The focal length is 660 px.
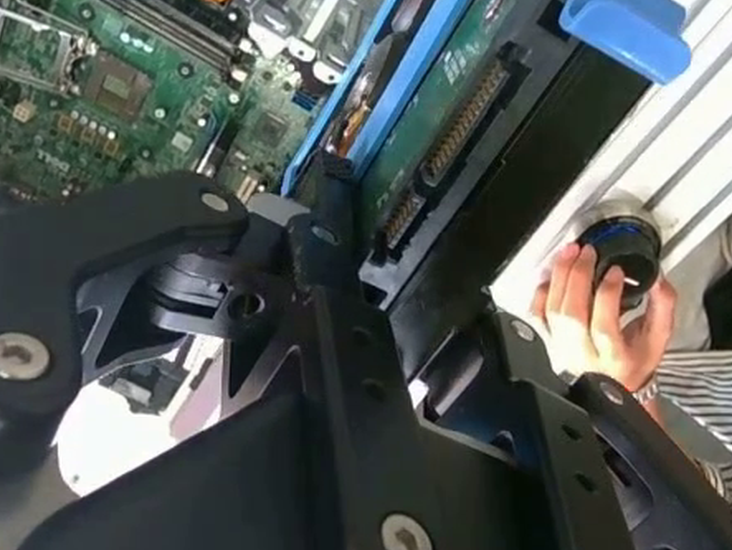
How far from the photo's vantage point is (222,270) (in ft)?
0.343

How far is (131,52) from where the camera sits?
1.469 feet

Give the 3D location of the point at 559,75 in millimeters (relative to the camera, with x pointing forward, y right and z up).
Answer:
(109, 32, 33)

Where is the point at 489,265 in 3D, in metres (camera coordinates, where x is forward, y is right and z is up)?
(0.127, 0.024, 0.002)

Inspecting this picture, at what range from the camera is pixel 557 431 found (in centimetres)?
9.3

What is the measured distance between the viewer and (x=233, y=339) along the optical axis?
0.108m

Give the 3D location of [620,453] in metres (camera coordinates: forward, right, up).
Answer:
(0.109, 0.042, -0.029)

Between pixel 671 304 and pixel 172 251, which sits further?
pixel 671 304

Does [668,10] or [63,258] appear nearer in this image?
[63,258]

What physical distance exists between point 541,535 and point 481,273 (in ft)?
0.191

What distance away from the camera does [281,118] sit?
0.470 m

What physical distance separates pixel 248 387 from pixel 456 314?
0.047 m

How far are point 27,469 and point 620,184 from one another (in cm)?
50.8

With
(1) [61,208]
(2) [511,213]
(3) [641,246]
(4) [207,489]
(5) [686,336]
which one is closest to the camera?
(4) [207,489]

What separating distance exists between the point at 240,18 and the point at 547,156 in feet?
1.200

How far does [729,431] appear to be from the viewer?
853 mm

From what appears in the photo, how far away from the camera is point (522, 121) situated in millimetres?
113

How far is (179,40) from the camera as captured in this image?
0.435 metres

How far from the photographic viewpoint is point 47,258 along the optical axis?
0.079 meters

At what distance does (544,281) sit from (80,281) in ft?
1.641

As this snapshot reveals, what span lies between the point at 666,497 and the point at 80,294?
0.089 metres

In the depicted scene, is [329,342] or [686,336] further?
[686,336]

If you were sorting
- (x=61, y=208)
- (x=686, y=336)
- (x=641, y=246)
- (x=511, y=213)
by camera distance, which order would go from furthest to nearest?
(x=686, y=336), (x=641, y=246), (x=511, y=213), (x=61, y=208)
